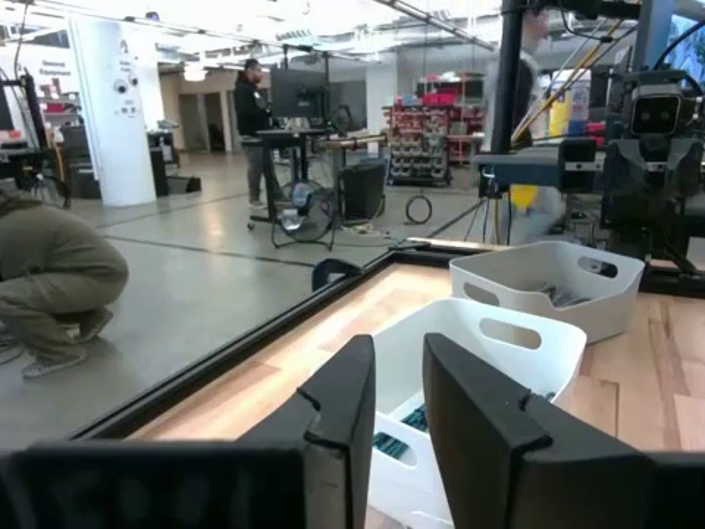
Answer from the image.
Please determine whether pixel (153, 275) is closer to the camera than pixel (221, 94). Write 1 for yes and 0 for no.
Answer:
1
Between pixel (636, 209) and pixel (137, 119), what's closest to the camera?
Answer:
pixel (636, 209)
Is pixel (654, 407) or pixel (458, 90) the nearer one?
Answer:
pixel (654, 407)
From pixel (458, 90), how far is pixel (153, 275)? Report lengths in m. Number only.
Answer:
3.1
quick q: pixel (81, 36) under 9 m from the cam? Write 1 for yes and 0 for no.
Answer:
1
